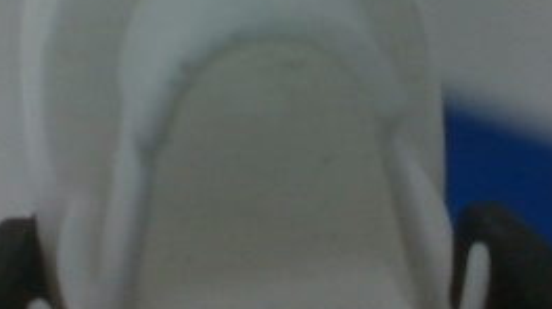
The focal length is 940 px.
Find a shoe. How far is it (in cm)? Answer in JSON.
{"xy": [235, 101], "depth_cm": 13.1}
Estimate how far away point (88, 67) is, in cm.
17.7
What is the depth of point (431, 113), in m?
0.197
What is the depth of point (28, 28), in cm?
18.6
